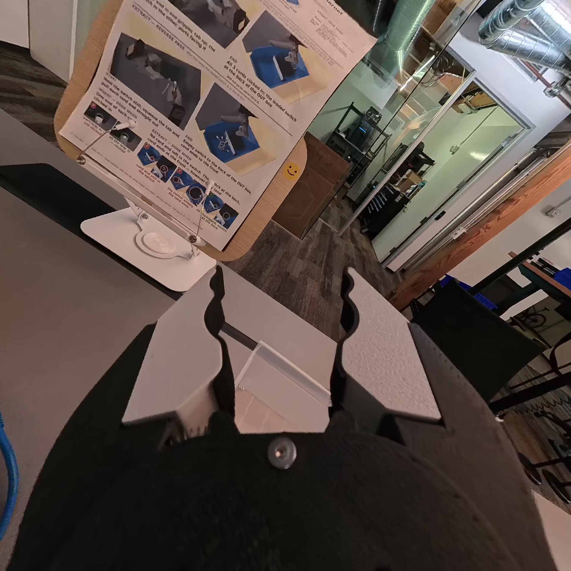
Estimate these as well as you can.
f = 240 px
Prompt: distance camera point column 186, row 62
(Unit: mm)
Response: It's roughly 330 mm from the lens.

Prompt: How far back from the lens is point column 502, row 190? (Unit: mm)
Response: It's 3590 mm away.

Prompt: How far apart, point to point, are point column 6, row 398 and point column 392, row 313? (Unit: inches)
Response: ~15.1 in

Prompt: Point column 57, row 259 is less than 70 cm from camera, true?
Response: yes

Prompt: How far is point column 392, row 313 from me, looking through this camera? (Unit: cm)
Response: About 9.6 cm.

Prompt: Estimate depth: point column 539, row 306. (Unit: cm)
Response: About 489.1 cm.

